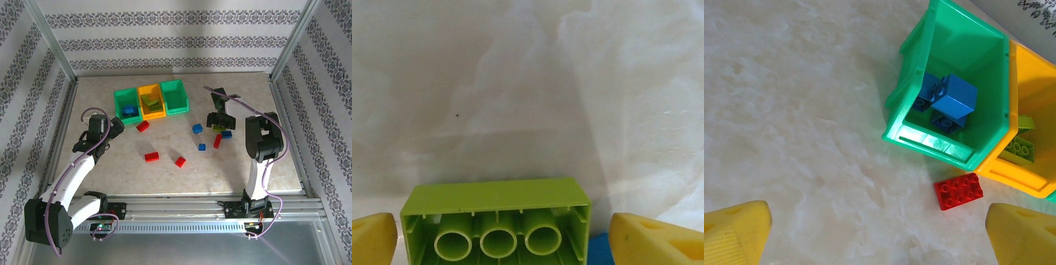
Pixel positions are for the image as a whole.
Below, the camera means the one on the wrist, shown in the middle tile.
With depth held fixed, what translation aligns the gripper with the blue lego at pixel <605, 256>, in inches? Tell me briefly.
Just 1.7 inches to the right and 0.9 inches down.
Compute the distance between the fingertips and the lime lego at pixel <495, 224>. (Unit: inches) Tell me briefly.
Roughly 0.3 inches.
